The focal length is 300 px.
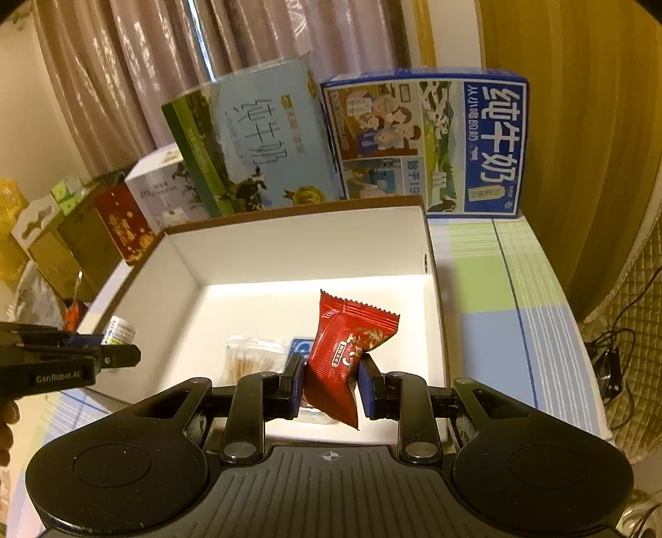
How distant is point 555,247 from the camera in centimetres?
57.0

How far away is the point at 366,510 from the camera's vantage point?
0.136 ft

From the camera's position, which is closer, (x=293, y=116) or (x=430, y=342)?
(x=430, y=342)

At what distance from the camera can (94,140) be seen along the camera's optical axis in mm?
1270

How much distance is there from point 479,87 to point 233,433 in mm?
427

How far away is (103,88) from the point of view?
1.013 meters

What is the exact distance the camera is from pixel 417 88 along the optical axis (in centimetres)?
32.4

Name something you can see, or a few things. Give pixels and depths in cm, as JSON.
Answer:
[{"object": "red snack packet", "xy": [346, 352], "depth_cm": 13.4}]

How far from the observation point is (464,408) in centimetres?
7.3

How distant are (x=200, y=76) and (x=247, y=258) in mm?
1140

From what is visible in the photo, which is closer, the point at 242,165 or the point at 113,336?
the point at 113,336

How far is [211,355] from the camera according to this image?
363mm

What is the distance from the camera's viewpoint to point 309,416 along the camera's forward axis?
0.889ft

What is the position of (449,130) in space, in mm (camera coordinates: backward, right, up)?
(-356, 159, 209)

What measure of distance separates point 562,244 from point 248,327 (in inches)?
26.64

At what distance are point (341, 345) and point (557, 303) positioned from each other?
1.059ft

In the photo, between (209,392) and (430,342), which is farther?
(430,342)

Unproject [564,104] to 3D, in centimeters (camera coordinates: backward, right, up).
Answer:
(-35.1, 41.0, 31.8)
